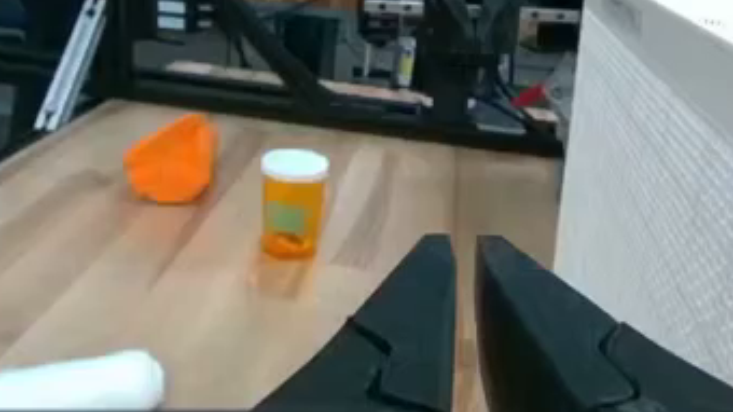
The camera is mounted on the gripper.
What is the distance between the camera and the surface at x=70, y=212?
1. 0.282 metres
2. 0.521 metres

2

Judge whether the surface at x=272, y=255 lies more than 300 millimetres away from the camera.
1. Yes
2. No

1

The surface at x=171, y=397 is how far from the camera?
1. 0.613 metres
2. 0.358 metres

2

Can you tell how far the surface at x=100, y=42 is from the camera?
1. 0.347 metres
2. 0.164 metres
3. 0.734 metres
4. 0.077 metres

3

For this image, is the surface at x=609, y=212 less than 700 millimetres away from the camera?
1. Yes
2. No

1

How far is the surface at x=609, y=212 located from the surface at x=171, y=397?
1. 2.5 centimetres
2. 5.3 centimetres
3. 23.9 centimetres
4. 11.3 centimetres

3

